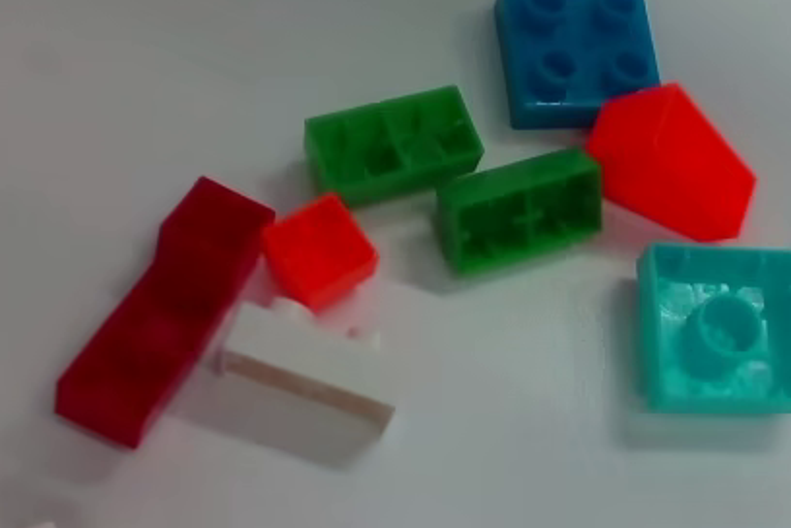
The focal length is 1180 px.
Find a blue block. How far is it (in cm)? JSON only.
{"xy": [576, 51], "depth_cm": 25.0}
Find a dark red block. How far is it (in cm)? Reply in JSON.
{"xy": [161, 309], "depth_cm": 20.6}
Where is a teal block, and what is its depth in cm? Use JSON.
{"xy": [722, 327], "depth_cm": 23.0}
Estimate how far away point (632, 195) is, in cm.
24.1
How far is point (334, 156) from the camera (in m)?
0.227
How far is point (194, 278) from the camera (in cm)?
20.9
